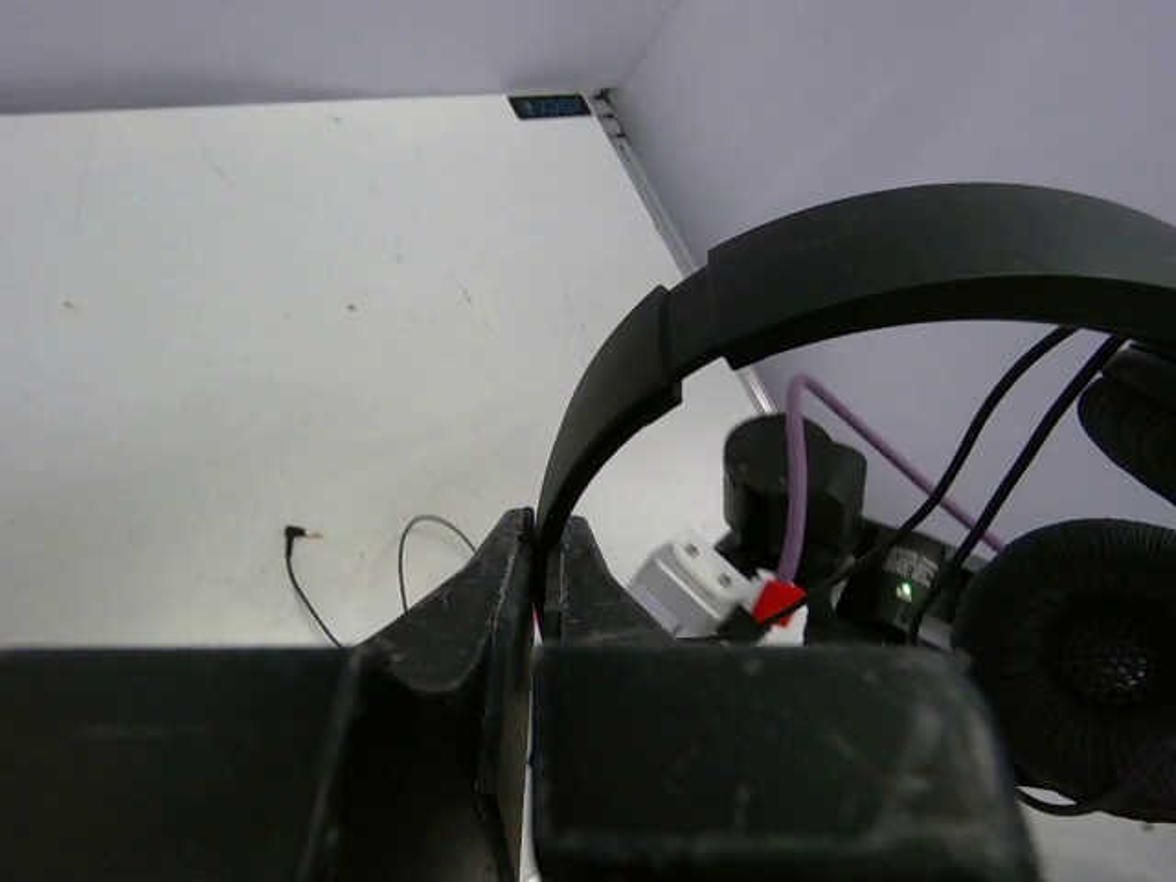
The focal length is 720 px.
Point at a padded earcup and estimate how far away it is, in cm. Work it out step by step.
Location: (1062, 625)
Edge pixels: (1063, 524), (1063, 792)
Span in the image = 792 - 524 = 268 px
Physical span: about 6.1 cm
Distance = focal length * physical span / span in the image = 720 * 6.1 / 268 = 16.4 cm
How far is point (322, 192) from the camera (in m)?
0.66
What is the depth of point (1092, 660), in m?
0.16
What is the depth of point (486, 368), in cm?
67.5
